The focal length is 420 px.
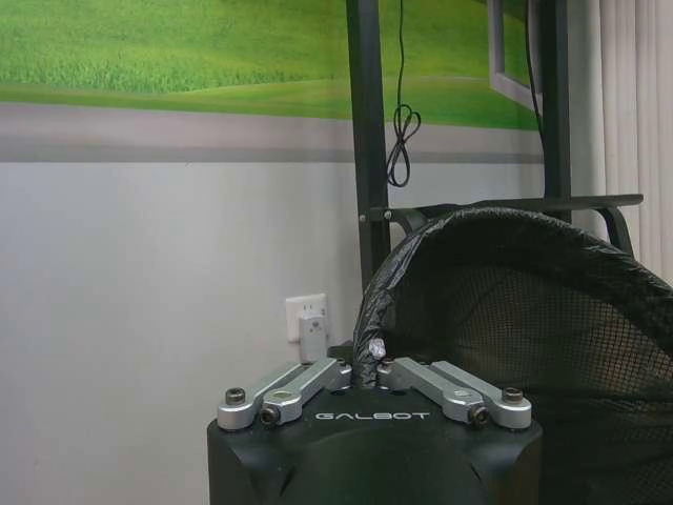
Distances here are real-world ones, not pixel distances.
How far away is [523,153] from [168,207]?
0.862 metres

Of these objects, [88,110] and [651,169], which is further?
[651,169]

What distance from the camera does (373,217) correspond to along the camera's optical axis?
0.684 metres

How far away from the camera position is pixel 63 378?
2.078 feet

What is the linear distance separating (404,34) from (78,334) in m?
0.845

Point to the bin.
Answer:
(526, 327)

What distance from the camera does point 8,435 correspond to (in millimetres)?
607

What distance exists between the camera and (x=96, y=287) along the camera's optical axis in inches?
25.49

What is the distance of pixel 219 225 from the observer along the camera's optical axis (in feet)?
2.387

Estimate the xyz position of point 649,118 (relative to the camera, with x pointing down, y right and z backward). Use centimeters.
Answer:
(-35.7, 78.5, -104.1)

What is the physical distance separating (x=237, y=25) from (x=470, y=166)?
0.587 metres

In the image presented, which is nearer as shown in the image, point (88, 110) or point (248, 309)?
point (88, 110)

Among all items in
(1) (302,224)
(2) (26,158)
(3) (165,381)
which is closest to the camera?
(2) (26,158)

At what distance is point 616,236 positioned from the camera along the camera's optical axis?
33.03 inches

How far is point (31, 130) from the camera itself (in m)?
0.601

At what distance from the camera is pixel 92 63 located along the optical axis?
2.071 feet

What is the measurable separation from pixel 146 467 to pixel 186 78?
0.660 meters

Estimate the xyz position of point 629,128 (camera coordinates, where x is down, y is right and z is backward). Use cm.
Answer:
(-32.0, 71.1, -100.7)
